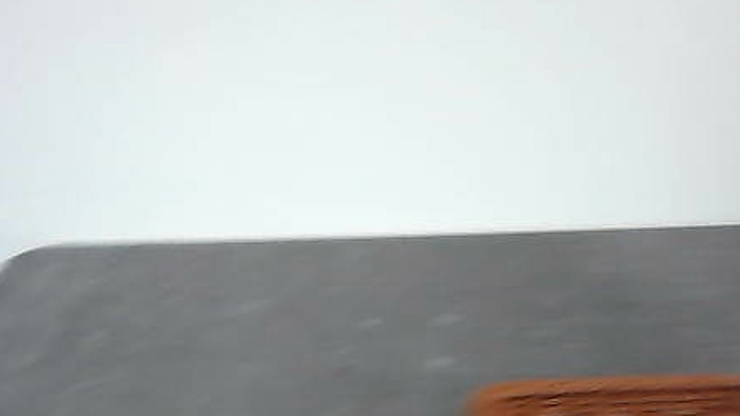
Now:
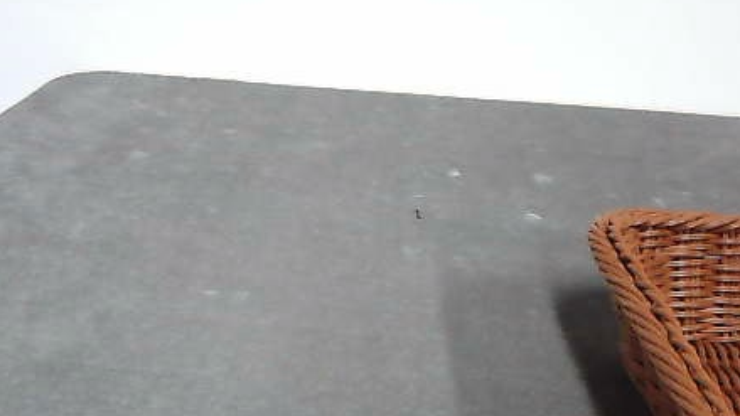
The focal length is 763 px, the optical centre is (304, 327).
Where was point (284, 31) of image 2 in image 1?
[212, 199]
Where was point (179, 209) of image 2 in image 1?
[136, 393]
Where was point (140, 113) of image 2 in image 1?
[92, 289]
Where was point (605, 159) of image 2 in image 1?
[499, 291]
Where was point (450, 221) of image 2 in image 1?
[370, 375]
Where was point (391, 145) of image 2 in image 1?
[316, 298]
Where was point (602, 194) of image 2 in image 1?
[496, 330]
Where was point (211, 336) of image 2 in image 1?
out of view
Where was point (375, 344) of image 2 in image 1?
out of view
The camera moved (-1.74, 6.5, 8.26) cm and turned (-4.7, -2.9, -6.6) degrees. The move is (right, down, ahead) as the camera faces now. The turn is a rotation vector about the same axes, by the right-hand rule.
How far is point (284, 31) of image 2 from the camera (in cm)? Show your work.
In image 1: (212, 199)
Lens distortion: small
With the camera's turn undone = (212, 199) rotated by (4.7, 2.9, 6.6) degrees = (269, 127)
Shift in y = 127 − 31 = 96 px
Pixels from centre = 127 − 327 = -200 px
Depth = (focal length × move down − pixels from centre × move ahead) / shift = (763 × 6.5 − (-200) × 8.26) / 96 = (4959.5 − (-1652)) / 96 = 6611.5 / 96 = 68.9 cm
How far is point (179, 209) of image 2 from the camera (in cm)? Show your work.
In image 1: (136, 393)
Lens distortion: small
With the camera's turn undone = (136, 393) rotated by (4.7, 2.9, 6.6) degrees = (174, 313)
Shift in y = 313 − 209 = 104 px
Pixels from centre = 313 − 327 = -14 px
Depth = (focal length × move down − pixels from centre × move ahead) / shift = (763 × 6.5 − (-14) × 8.26) / 104 = (4959.5 − (-115.64)) / 104 = 5075.14 / 104 = 48.8 cm
